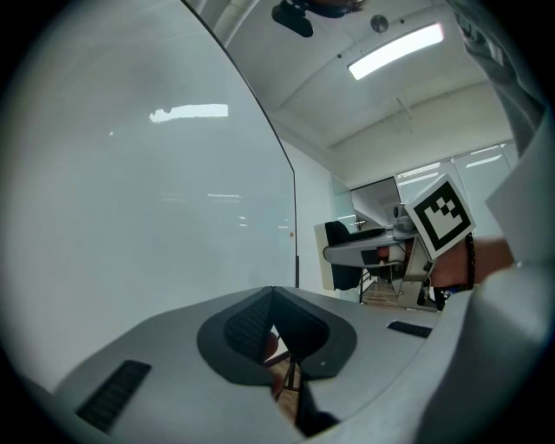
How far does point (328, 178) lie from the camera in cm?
202.9

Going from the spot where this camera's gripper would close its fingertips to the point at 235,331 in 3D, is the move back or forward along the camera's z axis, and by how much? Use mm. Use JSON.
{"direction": "back", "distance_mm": 52}

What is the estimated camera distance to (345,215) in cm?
221.1

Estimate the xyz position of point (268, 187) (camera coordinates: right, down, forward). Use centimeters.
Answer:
(-3.0, -12.2, 45.4)

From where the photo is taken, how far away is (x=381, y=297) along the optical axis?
255.9cm

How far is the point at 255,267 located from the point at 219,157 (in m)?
0.272

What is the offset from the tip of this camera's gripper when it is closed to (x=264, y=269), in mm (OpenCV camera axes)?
(-43, 89, 269)

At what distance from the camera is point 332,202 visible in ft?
6.295

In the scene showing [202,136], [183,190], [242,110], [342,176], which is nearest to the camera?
[183,190]

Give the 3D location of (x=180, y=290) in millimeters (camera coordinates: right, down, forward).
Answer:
(-127, 92, 138)

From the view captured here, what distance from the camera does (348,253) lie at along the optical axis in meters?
0.153

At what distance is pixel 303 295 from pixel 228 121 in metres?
0.355

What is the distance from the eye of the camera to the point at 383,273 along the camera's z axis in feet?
0.525

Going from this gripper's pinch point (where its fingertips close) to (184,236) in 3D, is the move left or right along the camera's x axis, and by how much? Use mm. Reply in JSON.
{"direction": "left", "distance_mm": 134}

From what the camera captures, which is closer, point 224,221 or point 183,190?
point 183,190

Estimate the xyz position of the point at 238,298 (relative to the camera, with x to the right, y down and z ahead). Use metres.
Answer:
(-0.026, 0.054, 0.081)

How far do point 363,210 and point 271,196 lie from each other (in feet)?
11.666

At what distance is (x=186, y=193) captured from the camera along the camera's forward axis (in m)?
0.163

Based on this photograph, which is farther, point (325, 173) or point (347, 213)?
point (347, 213)

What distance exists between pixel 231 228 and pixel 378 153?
11.166 feet

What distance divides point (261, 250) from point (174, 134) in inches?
12.91

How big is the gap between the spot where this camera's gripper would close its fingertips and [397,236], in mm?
134

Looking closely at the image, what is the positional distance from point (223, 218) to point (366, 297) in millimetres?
4040

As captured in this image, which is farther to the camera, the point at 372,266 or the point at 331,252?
the point at 331,252

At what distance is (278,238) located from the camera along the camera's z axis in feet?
1.693

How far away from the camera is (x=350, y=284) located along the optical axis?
18.5 centimetres

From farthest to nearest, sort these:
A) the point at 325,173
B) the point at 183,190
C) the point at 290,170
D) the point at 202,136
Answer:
the point at 325,173
the point at 290,170
the point at 202,136
the point at 183,190
